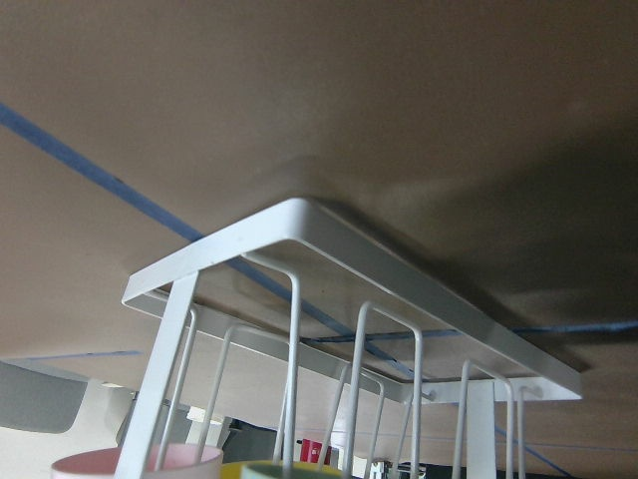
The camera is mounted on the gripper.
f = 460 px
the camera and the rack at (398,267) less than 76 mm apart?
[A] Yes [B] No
[B] No
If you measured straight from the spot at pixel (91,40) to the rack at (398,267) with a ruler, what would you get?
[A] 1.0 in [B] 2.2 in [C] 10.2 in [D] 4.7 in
[D] 4.7 in
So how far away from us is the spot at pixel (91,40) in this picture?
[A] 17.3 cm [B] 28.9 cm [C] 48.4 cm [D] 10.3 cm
[D] 10.3 cm
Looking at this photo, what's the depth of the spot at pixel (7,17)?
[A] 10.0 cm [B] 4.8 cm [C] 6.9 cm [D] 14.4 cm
[A] 10.0 cm
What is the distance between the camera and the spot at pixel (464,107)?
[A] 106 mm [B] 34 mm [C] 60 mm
[A] 106 mm
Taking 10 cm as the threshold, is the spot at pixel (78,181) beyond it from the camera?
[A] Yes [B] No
[A] Yes
